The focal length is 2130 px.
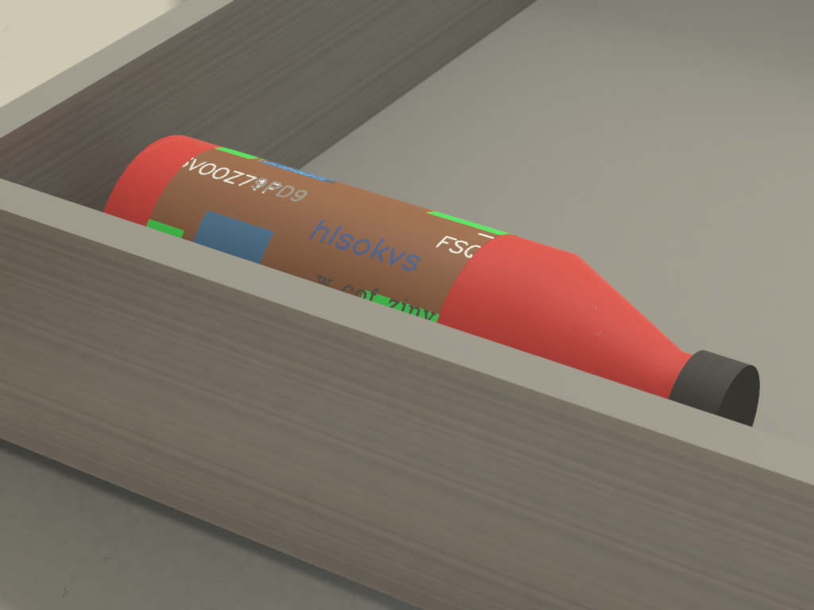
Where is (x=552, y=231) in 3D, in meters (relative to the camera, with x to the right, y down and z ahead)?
(0.046, -0.023, 0.666)

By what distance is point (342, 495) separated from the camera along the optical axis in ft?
1.687

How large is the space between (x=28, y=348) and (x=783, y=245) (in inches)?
9.46

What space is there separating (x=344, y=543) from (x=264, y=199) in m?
0.102

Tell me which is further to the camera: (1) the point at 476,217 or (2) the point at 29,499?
(1) the point at 476,217

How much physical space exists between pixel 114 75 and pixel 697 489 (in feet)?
0.766

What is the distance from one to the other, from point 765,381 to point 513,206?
12.1 centimetres

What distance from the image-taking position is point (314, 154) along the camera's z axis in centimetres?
70.7

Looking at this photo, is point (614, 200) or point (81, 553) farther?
point (614, 200)

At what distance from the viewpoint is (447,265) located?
541mm

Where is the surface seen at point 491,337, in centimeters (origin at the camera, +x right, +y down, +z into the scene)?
(2.1, 0.8, 52.8)

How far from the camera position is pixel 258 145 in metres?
0.677

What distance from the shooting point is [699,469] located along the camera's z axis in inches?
17.67

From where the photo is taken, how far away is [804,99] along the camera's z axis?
2.434 feet

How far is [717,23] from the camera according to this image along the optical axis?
2.613 ft

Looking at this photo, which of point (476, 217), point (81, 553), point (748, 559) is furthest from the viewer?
point (476, 217)

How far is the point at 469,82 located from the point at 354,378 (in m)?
0.282

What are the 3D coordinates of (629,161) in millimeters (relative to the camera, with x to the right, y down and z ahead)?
(74, -48, 705)

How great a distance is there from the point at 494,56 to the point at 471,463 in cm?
31.6

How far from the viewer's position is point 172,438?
1.770ft

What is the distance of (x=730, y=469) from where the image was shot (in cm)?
44.4

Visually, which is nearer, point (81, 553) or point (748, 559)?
point (748, 559)

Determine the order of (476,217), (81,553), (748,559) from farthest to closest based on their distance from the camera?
(476,217) → (81,553) → (748,559)
